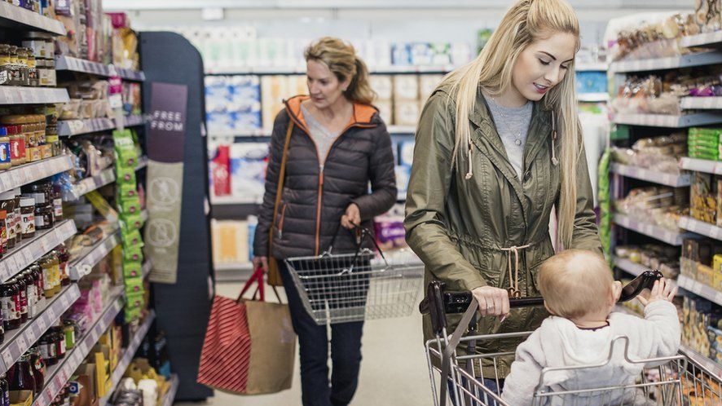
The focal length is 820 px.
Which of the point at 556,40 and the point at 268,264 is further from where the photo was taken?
the point at 268,264

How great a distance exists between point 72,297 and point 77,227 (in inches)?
26.9

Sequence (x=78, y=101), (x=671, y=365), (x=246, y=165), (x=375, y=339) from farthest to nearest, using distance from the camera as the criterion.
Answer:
1. (x=246, y=165)
2. (x=375, y=339)
3. (x=78, y=101)
4. (x=671, y=365)

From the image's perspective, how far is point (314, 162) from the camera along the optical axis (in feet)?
11.2

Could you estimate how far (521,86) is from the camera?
212cm

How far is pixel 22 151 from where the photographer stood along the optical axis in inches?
97.0

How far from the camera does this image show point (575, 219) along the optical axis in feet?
7.50

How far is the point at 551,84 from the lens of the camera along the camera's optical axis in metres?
2.09

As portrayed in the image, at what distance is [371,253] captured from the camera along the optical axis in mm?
3441

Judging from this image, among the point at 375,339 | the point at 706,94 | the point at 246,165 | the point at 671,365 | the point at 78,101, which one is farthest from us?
the point at 246,165

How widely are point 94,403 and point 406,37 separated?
5.61m

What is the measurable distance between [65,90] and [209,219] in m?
1.72

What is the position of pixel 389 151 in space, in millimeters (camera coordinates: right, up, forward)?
(122, 223, 3544)

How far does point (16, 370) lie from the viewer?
7.86 feet

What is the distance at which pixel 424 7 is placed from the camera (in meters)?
7.72

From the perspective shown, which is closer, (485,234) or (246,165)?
(485,234)

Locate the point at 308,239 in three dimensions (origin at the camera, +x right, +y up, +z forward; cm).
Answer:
(-22, -15, 340)

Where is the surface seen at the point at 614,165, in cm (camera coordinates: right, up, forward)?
(152, 23, 490)

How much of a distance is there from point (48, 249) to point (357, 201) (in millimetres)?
1283

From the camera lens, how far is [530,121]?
88.2 inches

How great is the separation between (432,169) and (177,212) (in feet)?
7.80

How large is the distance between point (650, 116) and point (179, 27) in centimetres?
469

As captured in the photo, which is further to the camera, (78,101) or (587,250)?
(78,101)
